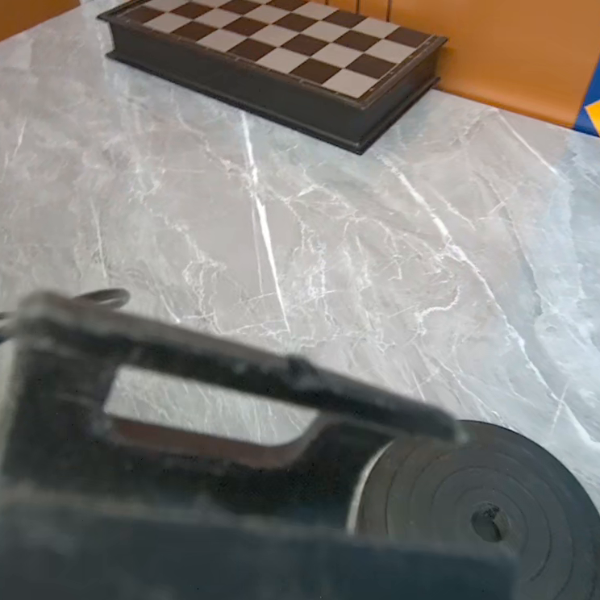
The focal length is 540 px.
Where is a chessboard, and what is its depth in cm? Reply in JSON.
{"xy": [332, 69], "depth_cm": 47.3}
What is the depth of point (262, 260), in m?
0.38
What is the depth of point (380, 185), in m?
0.43
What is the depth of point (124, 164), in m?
0.45
